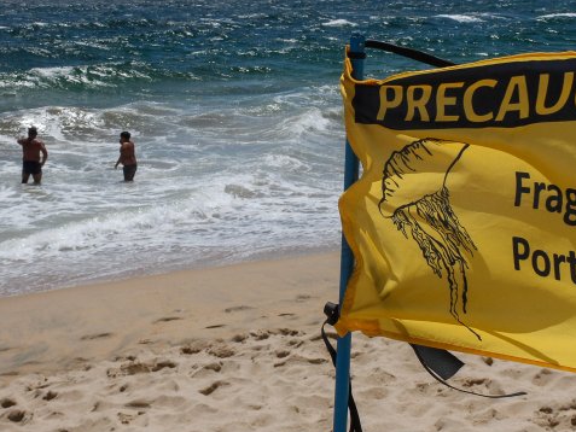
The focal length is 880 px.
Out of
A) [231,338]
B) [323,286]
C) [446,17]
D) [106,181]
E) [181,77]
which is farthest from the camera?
[446,17]

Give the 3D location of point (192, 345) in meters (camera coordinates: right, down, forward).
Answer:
(-0.67, 0.92, 6.30)

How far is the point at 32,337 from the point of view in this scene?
266 inches

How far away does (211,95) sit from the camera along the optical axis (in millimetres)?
23127

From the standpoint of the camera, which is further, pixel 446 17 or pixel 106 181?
pixel 446 17

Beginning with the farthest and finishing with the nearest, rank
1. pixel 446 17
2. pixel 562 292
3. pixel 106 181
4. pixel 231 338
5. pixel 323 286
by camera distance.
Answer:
pixel 446 17, pixel 106 181, pixel 323 286, pixel 231 338, pixel 562 292

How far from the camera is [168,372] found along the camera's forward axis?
5823 millimetres

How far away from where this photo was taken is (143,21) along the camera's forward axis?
1955 inches

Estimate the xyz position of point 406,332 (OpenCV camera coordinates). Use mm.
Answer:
(316, 311, 2337)

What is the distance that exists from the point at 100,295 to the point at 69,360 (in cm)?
149

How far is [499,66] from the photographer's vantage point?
225cm

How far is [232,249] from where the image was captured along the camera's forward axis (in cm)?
941

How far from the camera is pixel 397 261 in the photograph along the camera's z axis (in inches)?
95.3

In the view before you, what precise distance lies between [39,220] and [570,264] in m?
9.41

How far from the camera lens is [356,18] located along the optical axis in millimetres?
55387

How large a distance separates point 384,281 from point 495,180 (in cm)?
42

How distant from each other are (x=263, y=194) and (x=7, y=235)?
3329 mm

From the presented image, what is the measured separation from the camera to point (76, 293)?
7.88 metres

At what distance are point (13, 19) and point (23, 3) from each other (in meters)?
28.8

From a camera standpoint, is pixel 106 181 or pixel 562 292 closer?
pixel 562 292

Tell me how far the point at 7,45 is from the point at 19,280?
29.6m

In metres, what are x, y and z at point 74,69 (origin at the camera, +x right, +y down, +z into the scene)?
(-6.37, -4.40, 26.99)

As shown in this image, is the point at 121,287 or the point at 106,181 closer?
the point at 121,287
